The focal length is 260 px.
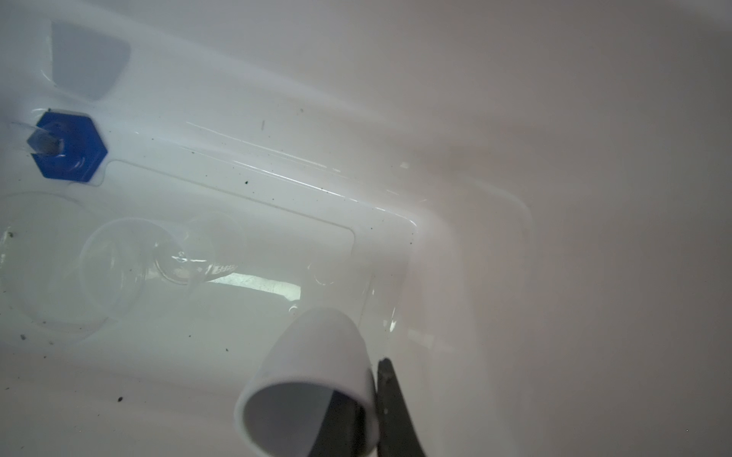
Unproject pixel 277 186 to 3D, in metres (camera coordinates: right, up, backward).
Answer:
(-0.062, 0.029, -0.185)

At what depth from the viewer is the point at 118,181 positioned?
0.567ft

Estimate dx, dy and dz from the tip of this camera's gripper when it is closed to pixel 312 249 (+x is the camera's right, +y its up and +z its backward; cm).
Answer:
(-3.8, 3.6, -9.7)

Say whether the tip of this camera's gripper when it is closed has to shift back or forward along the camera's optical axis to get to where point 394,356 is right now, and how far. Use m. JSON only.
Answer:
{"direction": "forward", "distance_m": 0.111}

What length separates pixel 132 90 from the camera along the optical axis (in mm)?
170

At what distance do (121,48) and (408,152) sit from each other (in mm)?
203

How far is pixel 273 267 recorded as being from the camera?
0.19m

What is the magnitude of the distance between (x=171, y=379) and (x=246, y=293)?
7.9cm

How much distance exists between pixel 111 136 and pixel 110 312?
0.369 feet

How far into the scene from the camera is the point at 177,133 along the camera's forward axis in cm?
17.5

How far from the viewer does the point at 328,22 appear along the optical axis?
18.2 cm

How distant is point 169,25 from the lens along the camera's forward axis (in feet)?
0.56

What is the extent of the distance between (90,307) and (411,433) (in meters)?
0.23

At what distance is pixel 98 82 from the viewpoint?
6.60 inches

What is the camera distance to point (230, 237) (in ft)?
0.60

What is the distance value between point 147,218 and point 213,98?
3.53 inches

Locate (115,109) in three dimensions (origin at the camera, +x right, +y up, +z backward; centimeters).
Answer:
(-16.5, 7.5, -17.0)

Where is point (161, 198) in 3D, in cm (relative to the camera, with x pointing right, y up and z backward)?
(-14.0, 2.0, -17.7)

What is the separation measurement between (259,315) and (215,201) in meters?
0.08

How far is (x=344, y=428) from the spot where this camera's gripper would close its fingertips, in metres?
0.03

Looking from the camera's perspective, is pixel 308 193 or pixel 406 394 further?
pixel 406 394

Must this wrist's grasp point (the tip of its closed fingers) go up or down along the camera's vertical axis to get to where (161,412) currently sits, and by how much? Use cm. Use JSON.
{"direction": "down", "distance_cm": 7.5}

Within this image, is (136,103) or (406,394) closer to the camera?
(136,103)

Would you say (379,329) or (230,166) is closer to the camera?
(230,166)

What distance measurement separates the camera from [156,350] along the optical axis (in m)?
0.18
